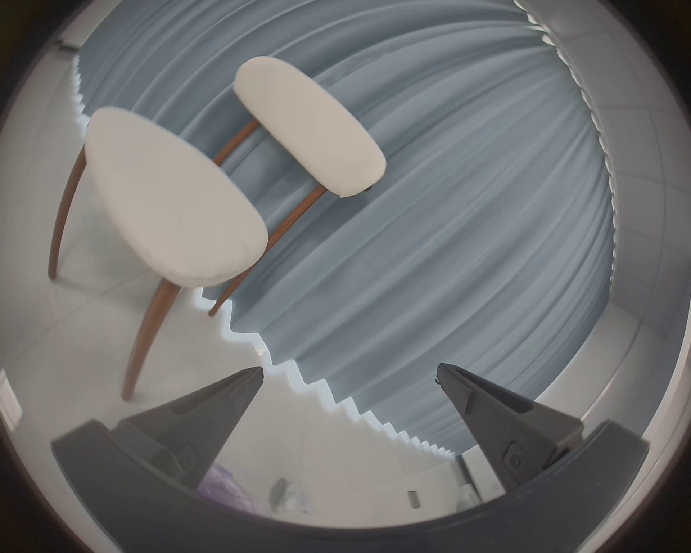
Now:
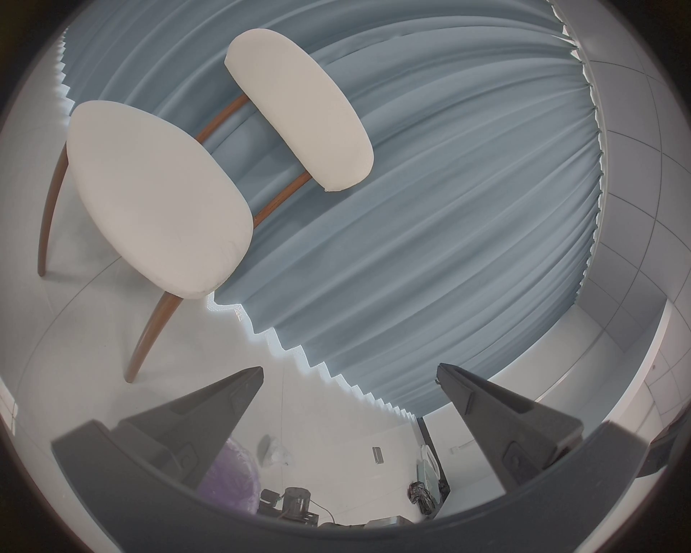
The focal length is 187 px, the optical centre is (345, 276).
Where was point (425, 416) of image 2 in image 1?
[465, 453]
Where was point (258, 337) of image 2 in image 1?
[276, 370]
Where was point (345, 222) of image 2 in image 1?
[365, 238]
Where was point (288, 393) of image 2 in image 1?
[310, 432]
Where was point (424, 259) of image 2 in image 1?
[453, 270]
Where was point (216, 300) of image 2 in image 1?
[232, 327]
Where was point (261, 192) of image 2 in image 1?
[277, 211]
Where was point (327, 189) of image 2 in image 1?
[341, 195]
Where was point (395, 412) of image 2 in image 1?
[432, 451]
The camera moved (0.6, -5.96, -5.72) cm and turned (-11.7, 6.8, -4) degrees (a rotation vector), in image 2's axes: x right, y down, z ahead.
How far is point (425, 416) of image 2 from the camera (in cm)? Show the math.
Same point in image 1: (465, 453)
Lens distortion: too large to triangulate
Depth by eye ≈ 204.6 cm
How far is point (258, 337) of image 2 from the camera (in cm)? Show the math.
Same point in image 1: (276, 370)
Lens distortion: too large to triangulate
Depth by eye ≈ 78.9 cm
